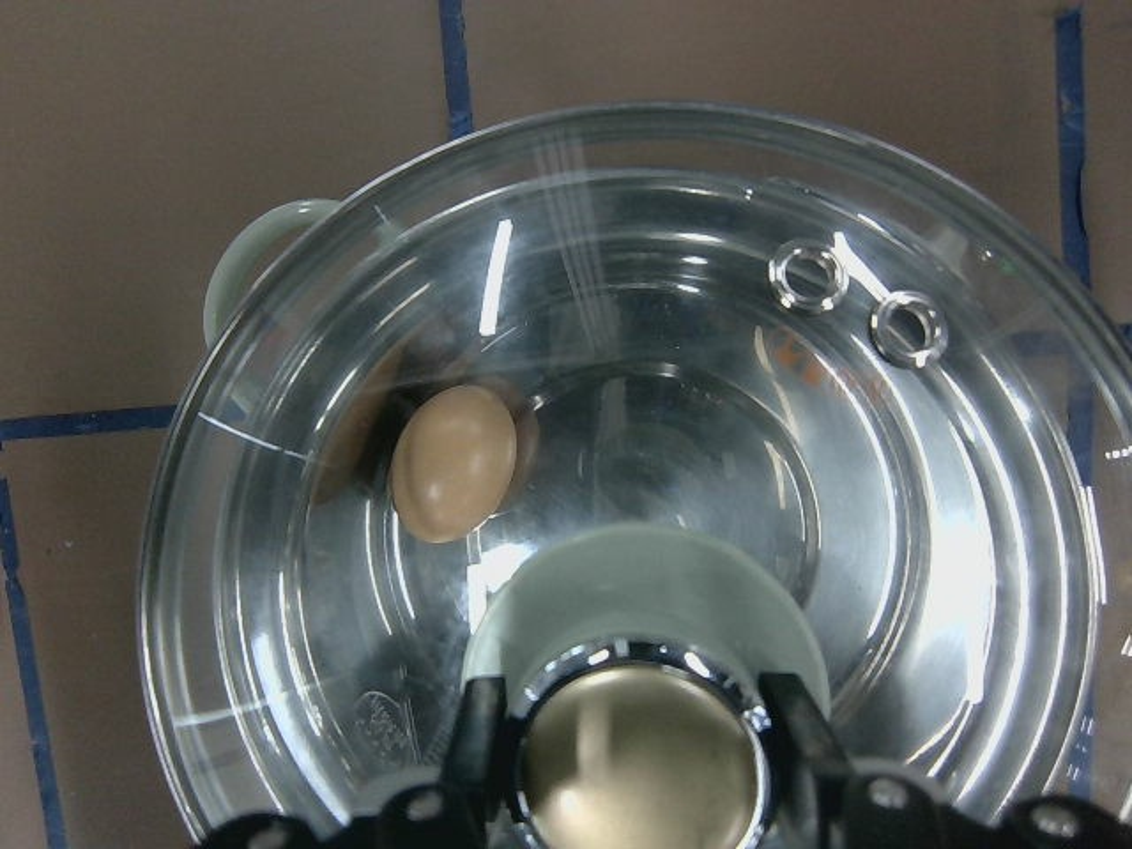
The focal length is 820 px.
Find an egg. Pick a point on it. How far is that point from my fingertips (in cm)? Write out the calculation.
Where the fingertips would meet: at (630, 720), depth ≈ 16.0 cm
Egg: at (457, 446), depth ≈ 27.9 cm
Forward = object depth − fingertip depth = 27.9 − 16.0 = 11.9 cm
Right of the fingertips ≈ -5.0 cm
Down from the fingertips ≈ -5.0 cm
Distance = √(forward² + right² + down²) = √(11.9² + (-5.0)² + (-5.0)²) = 13.8 cm
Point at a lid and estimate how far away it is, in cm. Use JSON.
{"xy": [890, 317], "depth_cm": 21.8}
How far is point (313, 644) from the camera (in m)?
0.239
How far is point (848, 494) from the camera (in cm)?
28.1
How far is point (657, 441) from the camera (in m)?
0.297
